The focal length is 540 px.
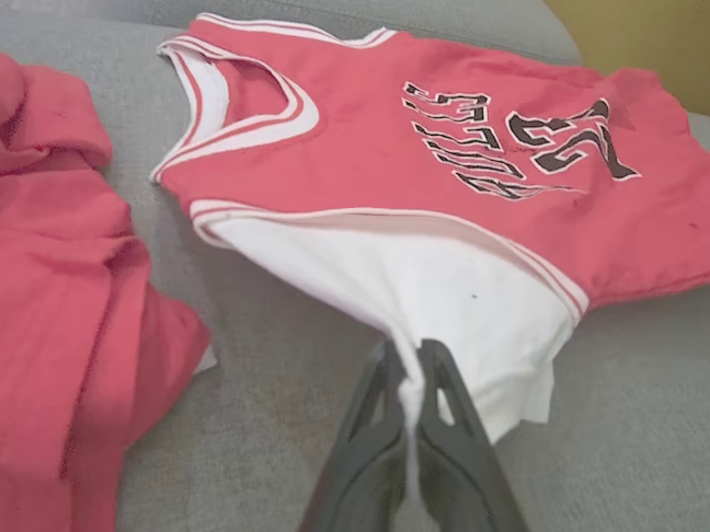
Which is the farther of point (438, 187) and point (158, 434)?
point (438, 187)

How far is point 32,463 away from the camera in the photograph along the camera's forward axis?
124 millimetres

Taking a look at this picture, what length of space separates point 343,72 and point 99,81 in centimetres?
13.4

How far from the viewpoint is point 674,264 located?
249mm

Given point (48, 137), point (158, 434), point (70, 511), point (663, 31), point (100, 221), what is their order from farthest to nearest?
point (663, 31) → point (48, 137) → point (100, 221) → point (158, 434) → point (70, 511)

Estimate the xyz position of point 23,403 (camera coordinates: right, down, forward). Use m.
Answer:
(-0.078, 0.033, 0.130)

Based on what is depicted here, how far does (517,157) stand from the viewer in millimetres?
313

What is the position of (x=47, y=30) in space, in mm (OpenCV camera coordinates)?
(-167, -129, 315)

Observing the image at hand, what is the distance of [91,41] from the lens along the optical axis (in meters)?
0.320

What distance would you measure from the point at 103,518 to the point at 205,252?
0.108 meters

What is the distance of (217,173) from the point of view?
0.225 metres

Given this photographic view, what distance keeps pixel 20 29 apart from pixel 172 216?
165 millimetres

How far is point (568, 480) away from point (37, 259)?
196mm

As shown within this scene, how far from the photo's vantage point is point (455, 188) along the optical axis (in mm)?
261

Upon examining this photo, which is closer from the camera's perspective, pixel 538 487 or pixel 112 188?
pixel 538 487

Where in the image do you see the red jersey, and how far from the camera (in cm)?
[419,146], 29.3 cm

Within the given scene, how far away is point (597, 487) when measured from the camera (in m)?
0.196

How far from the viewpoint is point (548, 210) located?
0.257m
